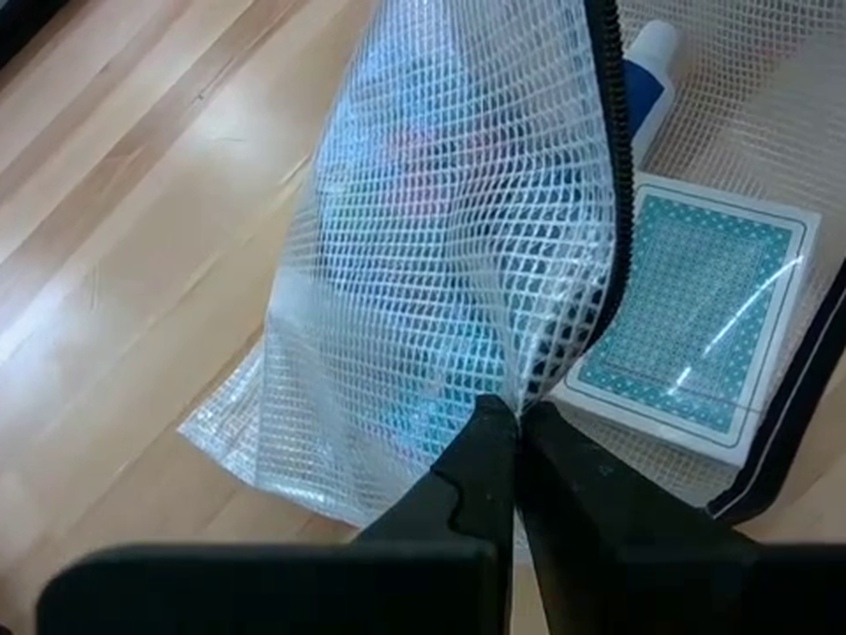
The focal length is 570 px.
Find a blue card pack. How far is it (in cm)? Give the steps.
Location: (697, 327)
Edge pixels: (648, 431), (734, 195)
Apparent size = sqrt((734 - 648)^2 + (431 - 195)^2) = 251 px
Physical size ≈ 9.5 cm
Depth = focal length * physical size / apparent size = 570 * 9.5 / 251 = 21.6 cm
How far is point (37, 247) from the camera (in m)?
0.288
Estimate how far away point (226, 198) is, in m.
0.271
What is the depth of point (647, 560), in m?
0.051
